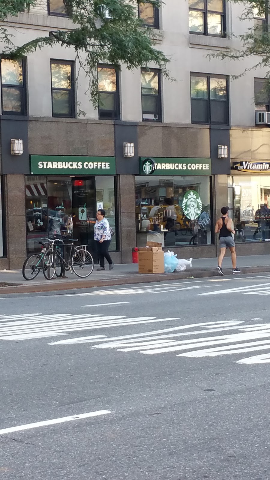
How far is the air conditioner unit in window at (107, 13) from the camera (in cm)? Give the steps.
Opposite edges: (103, 5), (109, 18)
Actual size ~ 34.5 cm
Size in pixels = sqrt((109 - 103)**2 + (18 - 5)**2) = 14 px
Focal length ~ 690 px
Distance = focal length * actual size / size in pixels = 690 * 34.5 / 14 = 1700.4 cm
